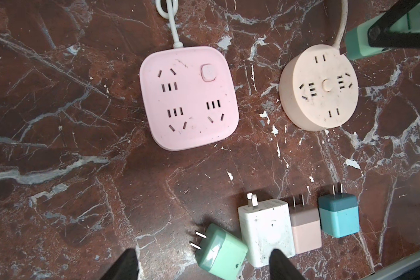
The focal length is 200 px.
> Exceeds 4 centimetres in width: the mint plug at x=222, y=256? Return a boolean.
True
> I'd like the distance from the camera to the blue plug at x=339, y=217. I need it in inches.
About 9.9 inches.
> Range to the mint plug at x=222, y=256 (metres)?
About 0.213 metres.
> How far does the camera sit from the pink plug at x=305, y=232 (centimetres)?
About 23.9 centimetres.
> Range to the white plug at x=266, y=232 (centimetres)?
About 22.1 centimetres.
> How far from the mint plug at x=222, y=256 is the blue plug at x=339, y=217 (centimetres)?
About 15.6 centimetres.
